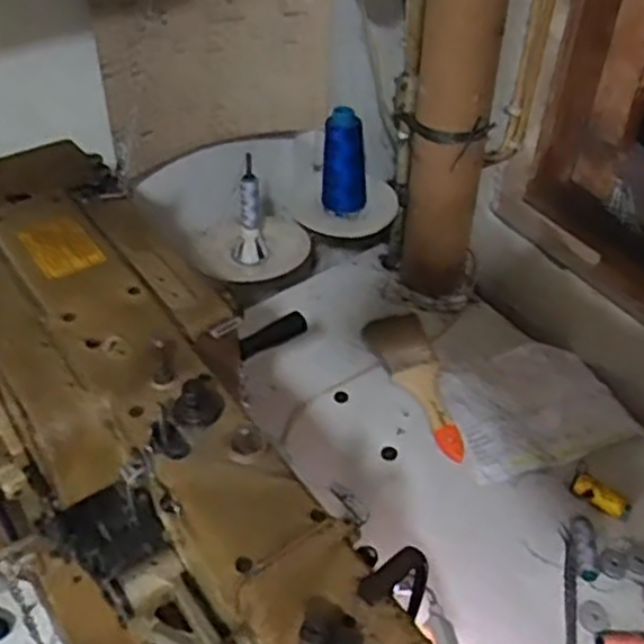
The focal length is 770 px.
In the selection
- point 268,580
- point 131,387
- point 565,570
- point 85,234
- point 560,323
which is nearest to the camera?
point 268,580

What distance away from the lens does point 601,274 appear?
2.785ft

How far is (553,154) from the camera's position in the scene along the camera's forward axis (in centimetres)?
91.1

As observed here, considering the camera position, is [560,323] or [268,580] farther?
[560,323]

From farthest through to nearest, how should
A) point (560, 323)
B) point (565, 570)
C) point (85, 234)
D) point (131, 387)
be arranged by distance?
point (560, 323), point (565, 570), point (85, 234), point (131, 387)

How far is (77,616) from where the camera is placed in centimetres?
59.1

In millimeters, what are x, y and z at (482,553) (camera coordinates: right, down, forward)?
(153, 216, 749)

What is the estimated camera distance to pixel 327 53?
0.81 m

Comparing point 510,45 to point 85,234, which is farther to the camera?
point 510,45

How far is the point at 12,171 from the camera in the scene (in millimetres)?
618

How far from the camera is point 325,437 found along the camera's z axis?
835 mm

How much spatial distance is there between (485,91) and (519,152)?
0.387 feet

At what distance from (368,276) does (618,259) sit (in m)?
0.32

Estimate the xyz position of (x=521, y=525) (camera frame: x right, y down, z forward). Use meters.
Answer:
(0.196, 0.196, 0.769)

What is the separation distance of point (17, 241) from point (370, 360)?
0.45 metres

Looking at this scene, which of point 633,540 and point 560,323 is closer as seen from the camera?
point 633,540

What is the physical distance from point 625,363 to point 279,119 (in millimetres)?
476

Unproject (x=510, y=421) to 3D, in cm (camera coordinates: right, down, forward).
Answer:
(20.2, 10.5, 83.0)

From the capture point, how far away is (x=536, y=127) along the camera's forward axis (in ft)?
2.74

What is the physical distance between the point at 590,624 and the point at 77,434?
493 mm

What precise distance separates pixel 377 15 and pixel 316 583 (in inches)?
25.12

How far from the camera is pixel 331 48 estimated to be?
0.81 m

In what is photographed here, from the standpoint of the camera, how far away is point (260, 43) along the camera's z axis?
2.562 feet
